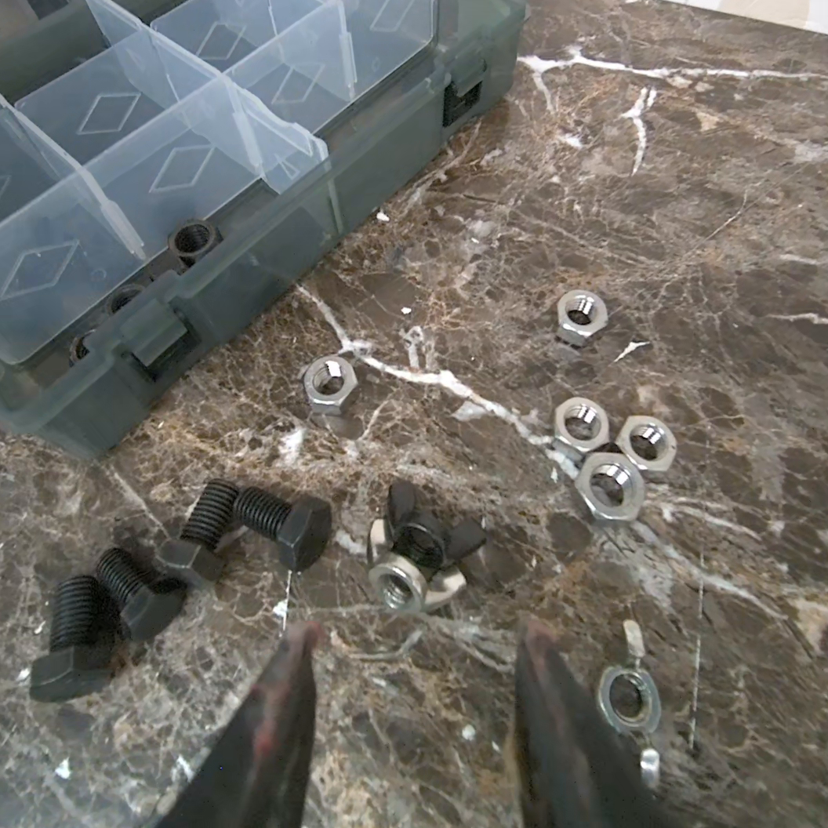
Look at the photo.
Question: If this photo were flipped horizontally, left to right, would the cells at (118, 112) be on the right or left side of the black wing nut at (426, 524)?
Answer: right

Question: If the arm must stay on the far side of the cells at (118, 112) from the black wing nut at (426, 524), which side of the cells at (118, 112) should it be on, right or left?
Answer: left

